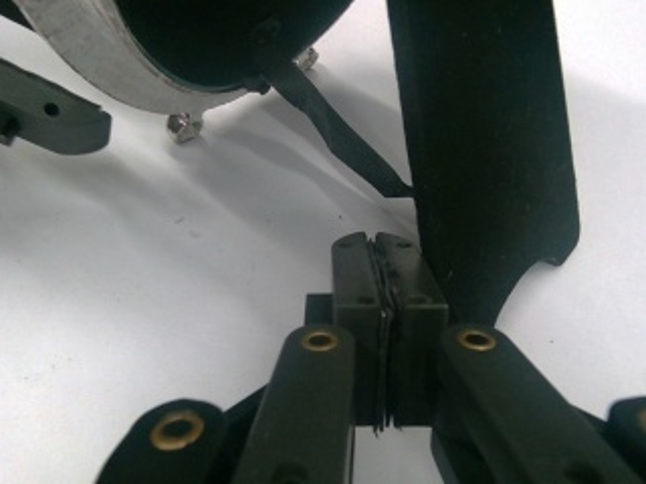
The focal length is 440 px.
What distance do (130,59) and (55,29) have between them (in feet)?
0.05

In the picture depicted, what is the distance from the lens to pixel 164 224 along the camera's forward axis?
0.14 meters

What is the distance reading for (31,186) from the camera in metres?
0.14

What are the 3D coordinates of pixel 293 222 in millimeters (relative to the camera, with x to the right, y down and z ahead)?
(-9, -6, 138)

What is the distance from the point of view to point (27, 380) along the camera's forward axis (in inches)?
4.34

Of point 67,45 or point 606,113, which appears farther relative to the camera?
point 606,113

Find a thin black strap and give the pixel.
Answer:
(342,130)

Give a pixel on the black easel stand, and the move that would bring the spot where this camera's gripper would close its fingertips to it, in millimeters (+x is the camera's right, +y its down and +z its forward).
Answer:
(487, 152), offset (28, -28, -7)

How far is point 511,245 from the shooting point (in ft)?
0.38

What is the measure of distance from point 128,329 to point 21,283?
0.04 m

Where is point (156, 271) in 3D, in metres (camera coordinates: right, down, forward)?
(-0.048, 0.008, 0.128)

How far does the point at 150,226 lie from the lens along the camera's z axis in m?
0.14

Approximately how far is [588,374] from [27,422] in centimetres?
14.0

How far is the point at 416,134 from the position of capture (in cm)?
9.4

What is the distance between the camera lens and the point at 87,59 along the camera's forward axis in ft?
0.35

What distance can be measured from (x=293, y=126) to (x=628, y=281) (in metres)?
0.12

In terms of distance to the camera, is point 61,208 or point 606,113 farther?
point 606,113

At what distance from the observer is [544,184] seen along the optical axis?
0.12 m

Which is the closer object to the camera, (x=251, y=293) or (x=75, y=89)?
(x=251, y=293)
